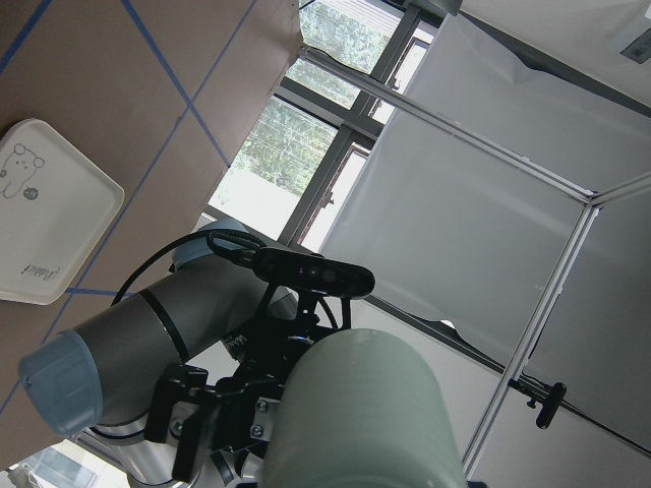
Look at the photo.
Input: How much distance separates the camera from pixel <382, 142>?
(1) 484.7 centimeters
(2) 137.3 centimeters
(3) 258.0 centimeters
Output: (3) 258.0 centimeters
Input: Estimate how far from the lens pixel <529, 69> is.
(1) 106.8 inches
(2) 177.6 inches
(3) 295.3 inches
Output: (1) 106.8 inches
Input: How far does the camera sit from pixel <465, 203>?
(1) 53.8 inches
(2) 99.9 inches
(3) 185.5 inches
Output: (2) 99.9 inches
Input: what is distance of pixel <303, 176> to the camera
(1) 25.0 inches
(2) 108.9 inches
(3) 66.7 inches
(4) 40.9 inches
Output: (2) 108.9 inches
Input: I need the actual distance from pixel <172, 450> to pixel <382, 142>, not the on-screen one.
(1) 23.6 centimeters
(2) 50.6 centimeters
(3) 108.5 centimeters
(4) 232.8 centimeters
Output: (4) 232.8 centimeters
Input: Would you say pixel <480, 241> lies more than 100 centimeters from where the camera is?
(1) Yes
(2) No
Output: (1) Yes
